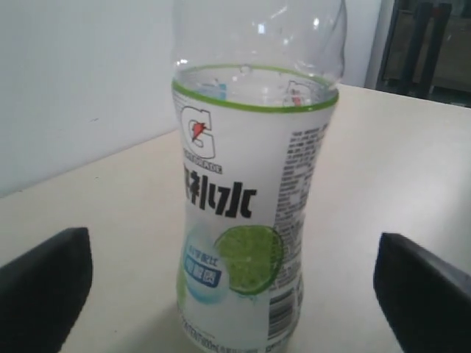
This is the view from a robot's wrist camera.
In the wrist camera image, what side-to-side and up-down translation aligns the tool tip with the label at <249, 159>, in inches? Number only. Use signs: + is right and up. [0.2, 1.0]
What's the forward offset of the label at <249, 159> from the fingertips along the tool axis, in inches? Number only. 1.0
